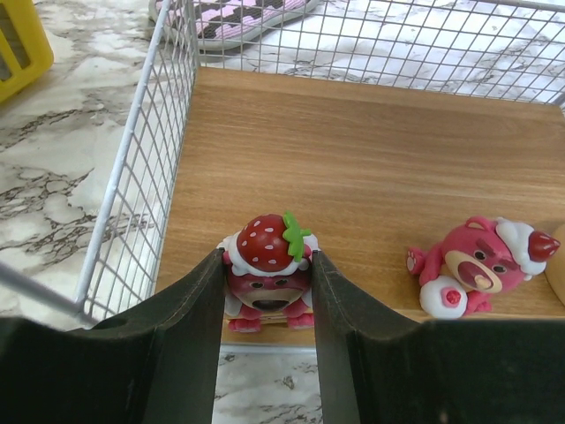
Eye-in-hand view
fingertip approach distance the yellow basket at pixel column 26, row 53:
139 millimetres.
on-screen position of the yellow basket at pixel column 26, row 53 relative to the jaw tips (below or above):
Above.
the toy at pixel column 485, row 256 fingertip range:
96 millimetres.
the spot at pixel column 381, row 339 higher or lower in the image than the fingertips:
Lower.
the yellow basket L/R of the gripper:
Left.
